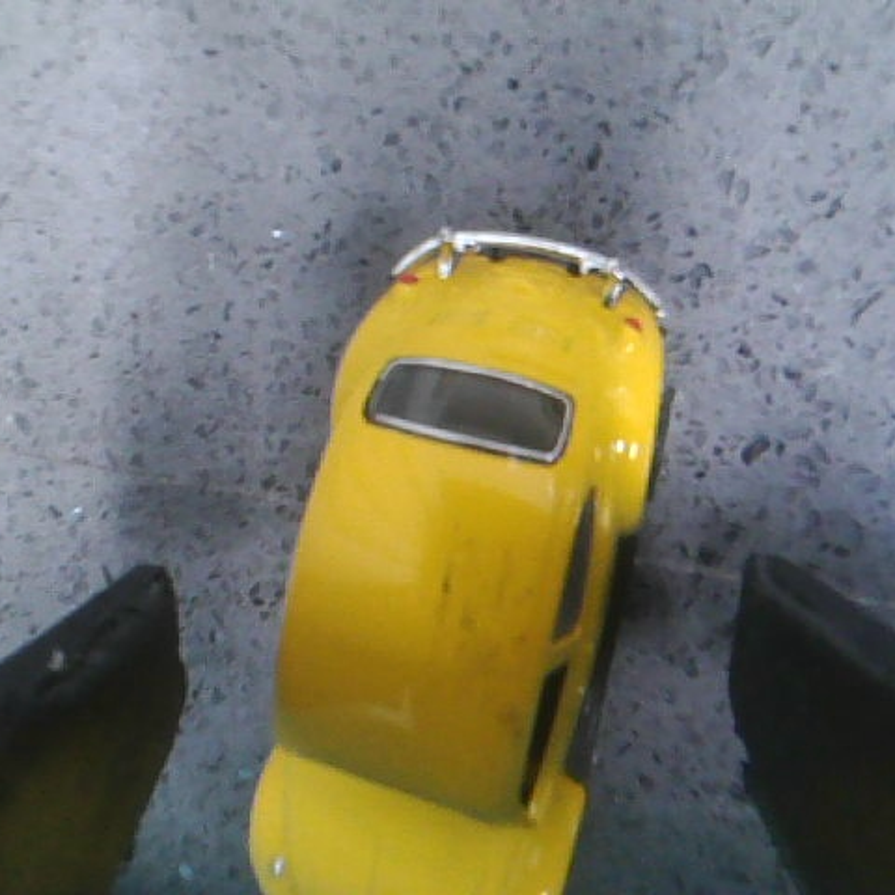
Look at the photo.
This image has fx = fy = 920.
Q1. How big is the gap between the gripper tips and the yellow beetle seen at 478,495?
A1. 1.0 inches.

